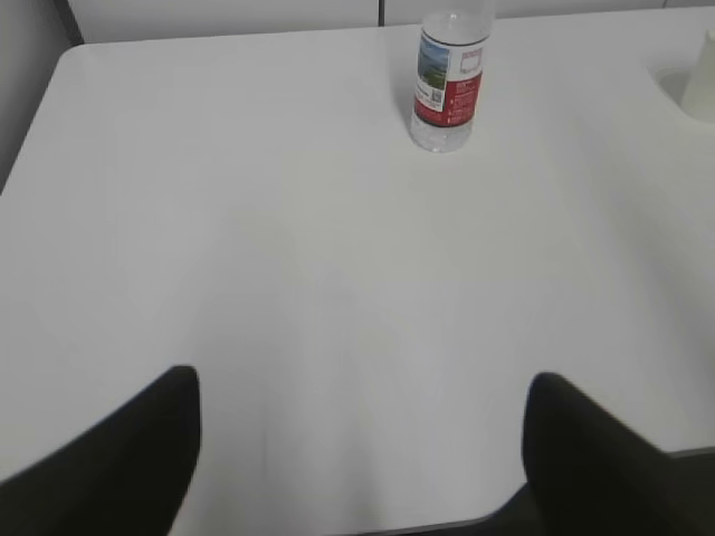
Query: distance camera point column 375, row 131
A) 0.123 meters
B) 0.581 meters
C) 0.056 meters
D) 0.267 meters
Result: B) 0.581 meters
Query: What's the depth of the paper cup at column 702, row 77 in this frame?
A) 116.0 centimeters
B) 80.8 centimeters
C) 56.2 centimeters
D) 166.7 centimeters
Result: C) 56.2 centimeters
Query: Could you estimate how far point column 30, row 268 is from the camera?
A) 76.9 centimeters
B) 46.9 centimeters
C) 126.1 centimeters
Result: B) 46.9 centimeters
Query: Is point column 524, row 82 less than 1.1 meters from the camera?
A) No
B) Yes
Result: B) Yes
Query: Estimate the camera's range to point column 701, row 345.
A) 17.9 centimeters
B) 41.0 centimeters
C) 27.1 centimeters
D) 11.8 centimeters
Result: B) 41.0 centimeters
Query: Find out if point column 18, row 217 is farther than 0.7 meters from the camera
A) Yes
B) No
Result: B) No
